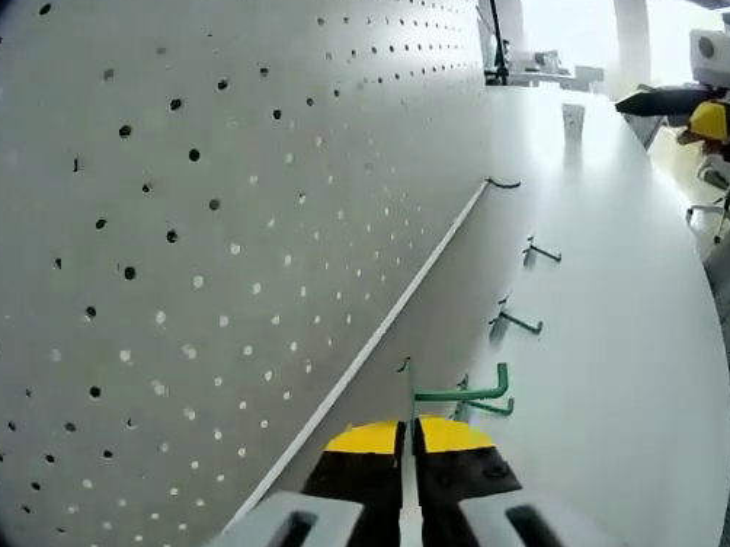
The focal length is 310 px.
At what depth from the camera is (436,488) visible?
59 mm

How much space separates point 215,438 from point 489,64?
245.3cm

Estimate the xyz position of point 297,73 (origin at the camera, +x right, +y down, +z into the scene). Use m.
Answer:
(-0.042, -0.112, 0.145)

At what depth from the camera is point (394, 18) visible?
19.1 cm

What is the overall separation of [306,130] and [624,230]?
403 mm

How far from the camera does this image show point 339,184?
0.198 m

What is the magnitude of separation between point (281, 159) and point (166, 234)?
74mm

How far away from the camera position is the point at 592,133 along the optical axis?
615 millimetres

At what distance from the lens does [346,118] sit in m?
0.186

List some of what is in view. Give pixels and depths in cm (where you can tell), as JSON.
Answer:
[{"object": "green hook", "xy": [468, 393]}, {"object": "pegboard", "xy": [195, 211], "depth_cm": 12.4}, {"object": "white table", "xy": [617, 298], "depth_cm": 23.0}]

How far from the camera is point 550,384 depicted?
0.195m

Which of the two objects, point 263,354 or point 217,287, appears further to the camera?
point 263,354

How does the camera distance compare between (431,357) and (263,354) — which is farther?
(431,357)

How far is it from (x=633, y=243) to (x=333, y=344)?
374 millimetres

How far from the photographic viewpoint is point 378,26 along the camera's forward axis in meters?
0.181

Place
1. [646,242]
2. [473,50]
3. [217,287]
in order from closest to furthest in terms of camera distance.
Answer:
[217,287], [646,242], [473,50]

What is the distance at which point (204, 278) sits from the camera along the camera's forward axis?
0.135 metres

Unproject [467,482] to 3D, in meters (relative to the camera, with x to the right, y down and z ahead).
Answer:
(0.023, 0.051, 0.059)
